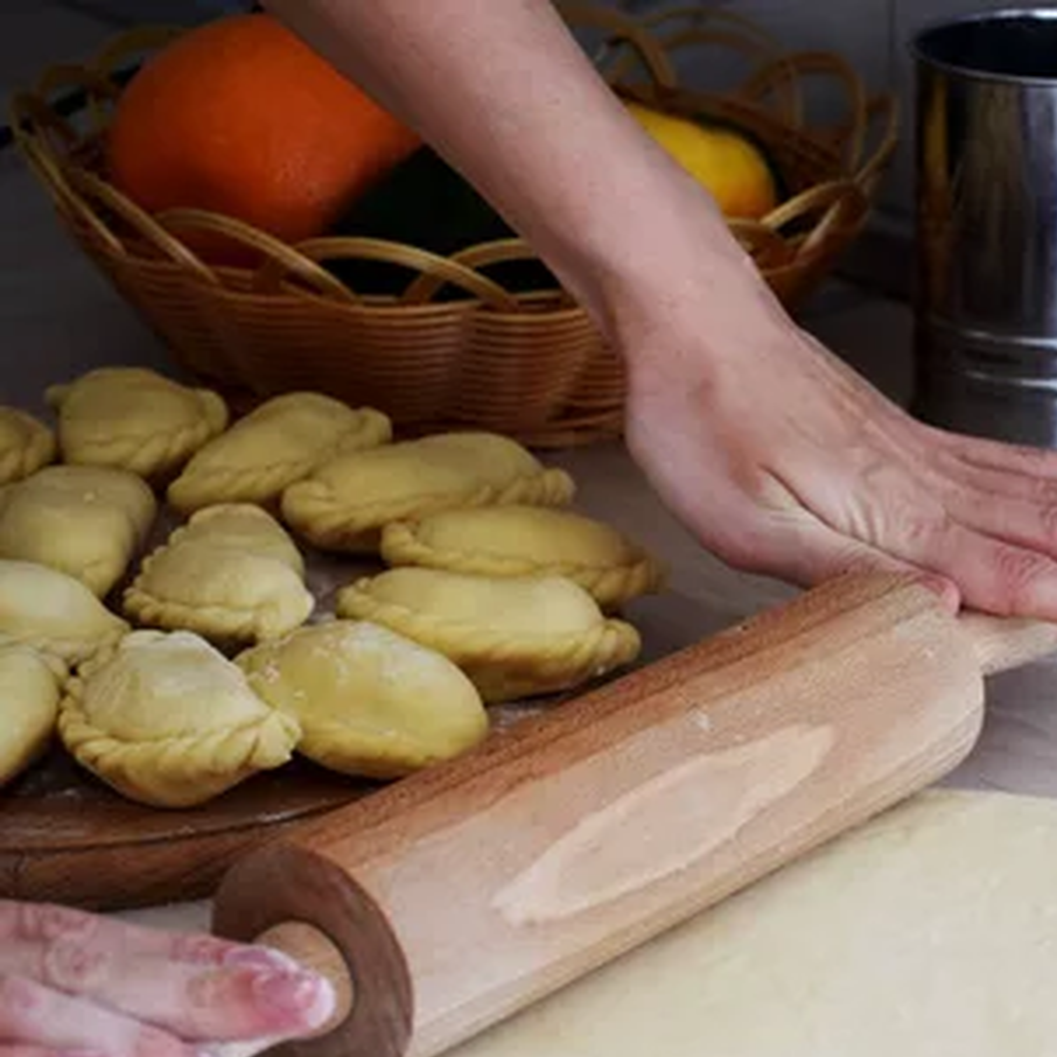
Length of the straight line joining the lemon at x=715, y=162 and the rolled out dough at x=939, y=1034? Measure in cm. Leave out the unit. 39
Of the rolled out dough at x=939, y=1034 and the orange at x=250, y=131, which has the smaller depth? rolled out dough
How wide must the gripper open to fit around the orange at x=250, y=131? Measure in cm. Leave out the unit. 9
